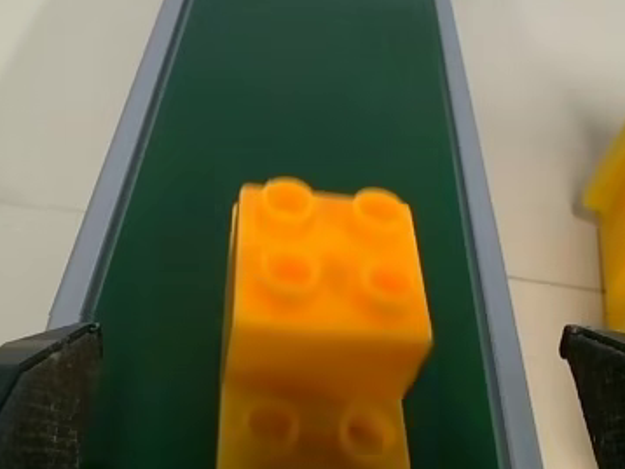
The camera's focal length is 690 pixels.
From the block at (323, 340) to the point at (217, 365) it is 3.3 cm.
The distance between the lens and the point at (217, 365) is 12.3 cm.
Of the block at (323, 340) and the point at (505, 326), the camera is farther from the point at (505, 326).
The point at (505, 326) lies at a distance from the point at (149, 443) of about 7.5 cm.
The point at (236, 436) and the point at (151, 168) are 7.6 cm apart.
